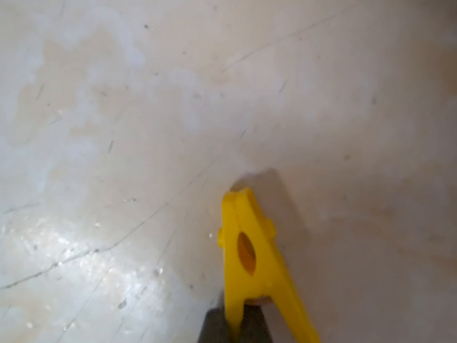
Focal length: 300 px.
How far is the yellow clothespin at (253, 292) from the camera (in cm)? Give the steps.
True size: about 2.0 cm
Edges: (224, 304), (290, 278)
Size in pixels = sqrt((290 - 224)^2 + (304 - 278)^2) = 71 px
Depth = focal length * true size / size in pixels = 300 * 2.0 / 71 = 8.5 cm
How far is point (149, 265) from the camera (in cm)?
9.7
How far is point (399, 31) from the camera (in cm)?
8.7
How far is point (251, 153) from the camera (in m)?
0.092
